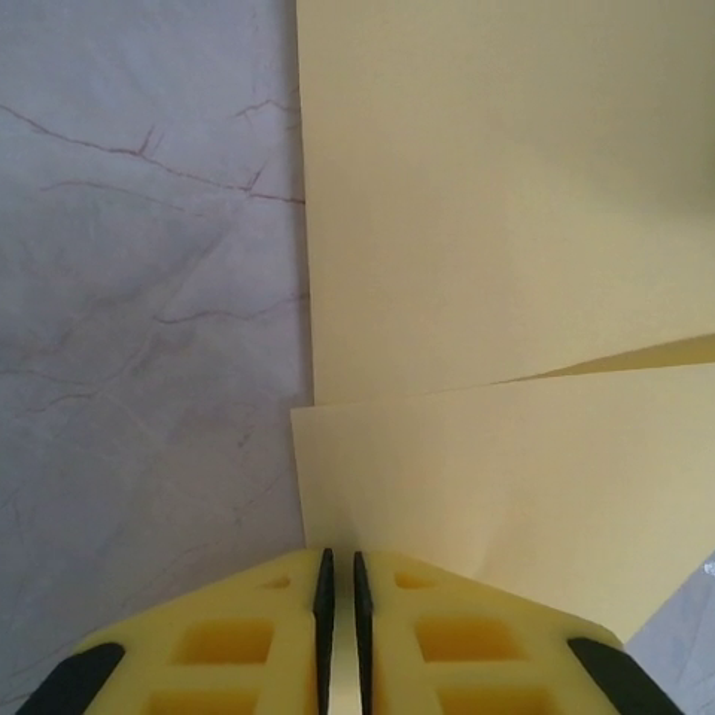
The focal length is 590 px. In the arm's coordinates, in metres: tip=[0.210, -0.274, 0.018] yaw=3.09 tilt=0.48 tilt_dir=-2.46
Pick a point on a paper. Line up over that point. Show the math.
Paper: pixel (513, 224)
Spot straight below the gripper: (340, 576)
Offset right in the picture ≈ 0.029 m
Offset up in the picture ≈ 0.056 m
Picture right, in the arm's axes = (cos(yaw), sin(yaw)) = (cos(3.09), sin(3.09)) = (-0.999, 0.052)
Picture up, in the arm's axes = (-sin(yaw), cos(yaw)) = (-0.052, -0.999)
Move = offset right · picture right + offset up · picture up = 0.029 · (-0.999, 0.052) + 0.056 · (-0.052, -0.999) = (-0.032, -0.054) m
New position = tip + move = (0.210, -0.274) + (-0.032, -0.054) = (0.178, -0.328) m
Length of the move = √((-0.032)² + (-0.054)²) = 0.063 m
Lined up to begin with (within 0.02 m)? 0.063 ≥ 0.02, so no
